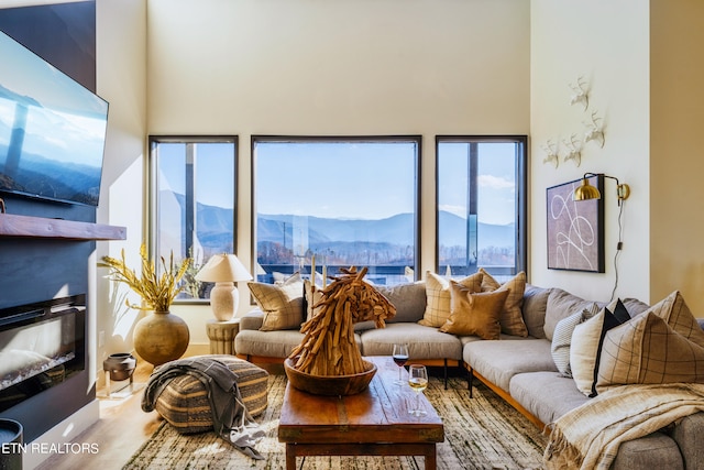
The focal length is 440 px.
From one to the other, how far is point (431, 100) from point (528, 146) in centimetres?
119

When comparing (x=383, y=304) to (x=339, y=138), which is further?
(x=339, y=138)

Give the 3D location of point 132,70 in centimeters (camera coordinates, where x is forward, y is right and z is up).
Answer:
(447, -224, 167)

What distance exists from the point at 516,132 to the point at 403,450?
4.01 metres

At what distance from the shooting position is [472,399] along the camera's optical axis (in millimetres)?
3420

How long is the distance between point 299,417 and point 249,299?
3.14 metres

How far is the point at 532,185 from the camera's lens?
15.8 feet

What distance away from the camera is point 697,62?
2.97m

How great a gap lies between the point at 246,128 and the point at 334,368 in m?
3.48

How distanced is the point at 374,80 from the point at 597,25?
2172 millimetres

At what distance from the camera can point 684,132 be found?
295 centimetres

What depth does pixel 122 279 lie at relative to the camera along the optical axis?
162 inches

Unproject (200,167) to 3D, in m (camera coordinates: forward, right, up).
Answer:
(4.90, -1.69, 0.75)

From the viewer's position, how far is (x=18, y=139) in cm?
216

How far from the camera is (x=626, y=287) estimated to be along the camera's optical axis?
3170 mm

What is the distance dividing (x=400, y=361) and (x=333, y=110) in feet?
11.2

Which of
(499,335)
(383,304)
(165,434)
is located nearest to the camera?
(383,304)

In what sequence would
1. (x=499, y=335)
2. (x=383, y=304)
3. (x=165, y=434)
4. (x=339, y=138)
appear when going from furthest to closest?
(x=339, y=138) > (x=499, y=335) > (x=165, y=434) > (x=383, y=304)

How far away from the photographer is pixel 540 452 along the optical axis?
8.28 feet

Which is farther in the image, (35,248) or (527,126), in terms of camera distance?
(527,126)

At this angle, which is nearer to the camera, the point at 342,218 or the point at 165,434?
the point at 165,434

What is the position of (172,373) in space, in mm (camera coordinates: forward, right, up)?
(2961, -1216, -937)

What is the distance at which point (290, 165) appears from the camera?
195 inches
